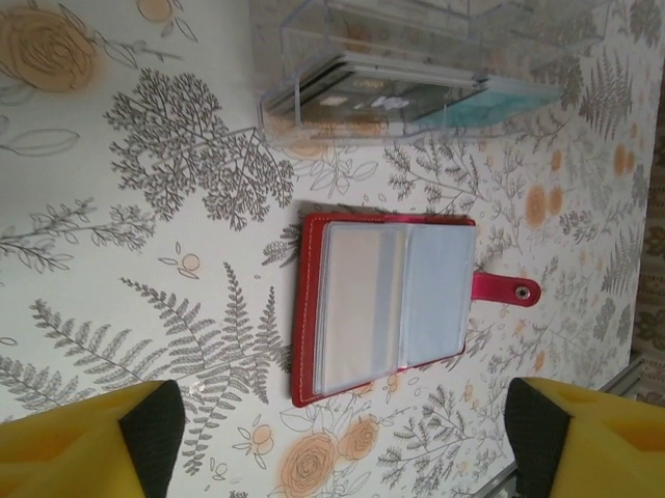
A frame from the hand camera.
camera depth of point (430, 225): 263 mm.
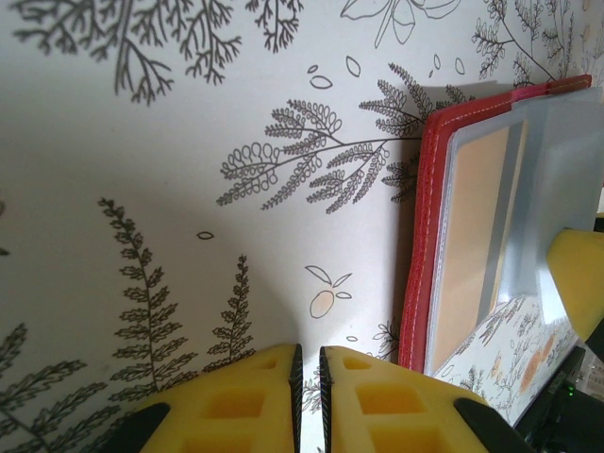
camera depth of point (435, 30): 98 mm.
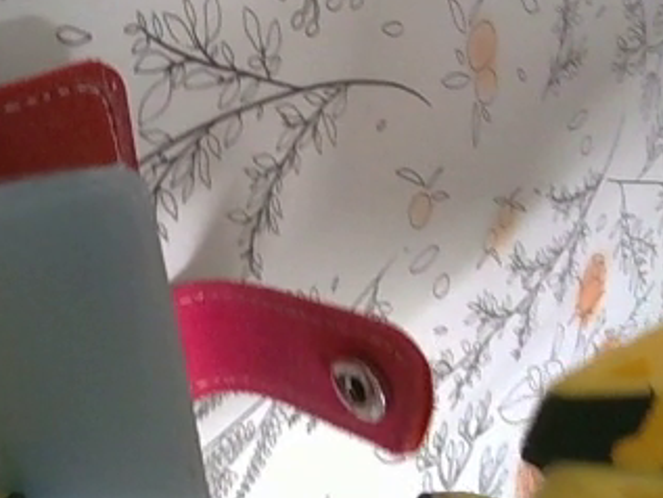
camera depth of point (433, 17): 180 mm.
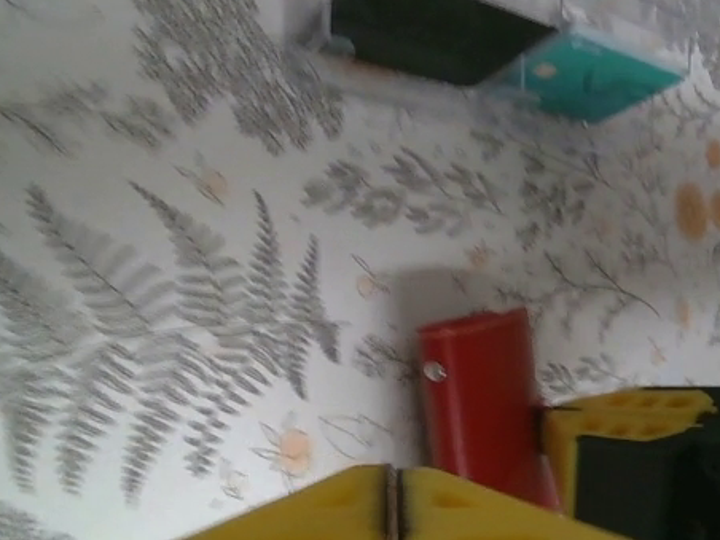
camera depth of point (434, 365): 229 mm.
